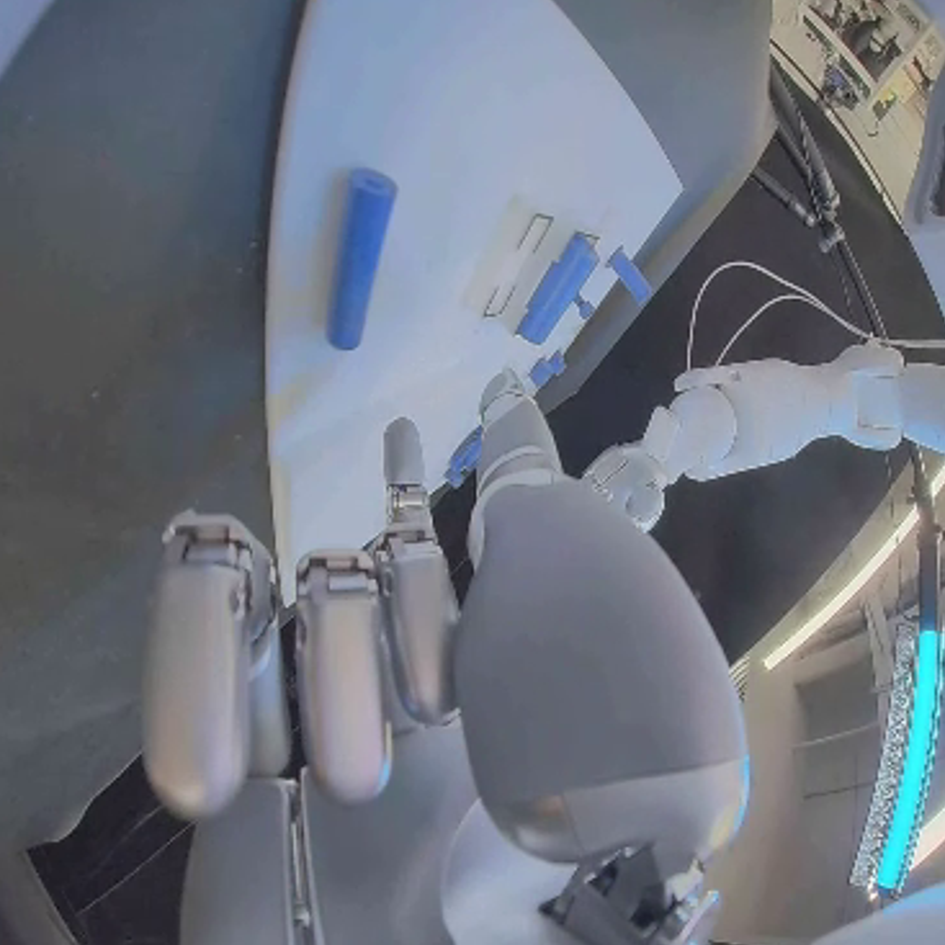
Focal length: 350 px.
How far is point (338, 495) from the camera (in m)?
0.238
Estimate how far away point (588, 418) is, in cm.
92.4
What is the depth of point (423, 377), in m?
0.207
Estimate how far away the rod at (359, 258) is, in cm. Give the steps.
Actual size ≈ 4.9 cm
Edge pixels: (345, 349), (374, 172)
Size in the image = √((374 − 345)² + (349 − 172)²) = 179 px
Depth = focal length × actual size ÷ size in the image = 350 × 4.9 ÷ 179 = 9.6 cm
